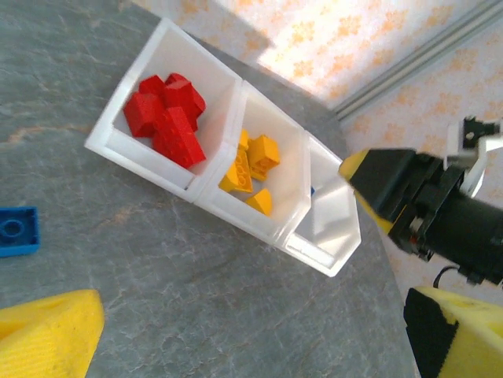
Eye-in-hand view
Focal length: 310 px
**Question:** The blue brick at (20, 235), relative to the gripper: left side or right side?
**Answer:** Left

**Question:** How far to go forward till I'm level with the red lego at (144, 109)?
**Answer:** Roughly 27.1 centimetres

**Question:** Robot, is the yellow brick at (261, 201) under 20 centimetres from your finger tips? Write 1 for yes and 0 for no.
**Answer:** 0

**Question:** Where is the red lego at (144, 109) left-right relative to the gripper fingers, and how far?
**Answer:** Left: 11.9 centimetres

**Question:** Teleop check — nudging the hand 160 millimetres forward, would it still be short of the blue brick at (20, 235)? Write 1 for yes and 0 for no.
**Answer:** 0

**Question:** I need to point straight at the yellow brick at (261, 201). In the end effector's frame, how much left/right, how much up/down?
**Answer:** Right: 1.2 centimetres and down: 11.6 centimetres

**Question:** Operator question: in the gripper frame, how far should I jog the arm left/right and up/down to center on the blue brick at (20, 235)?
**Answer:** Left: 17.1 centimetres and down: 5.7 centimetres

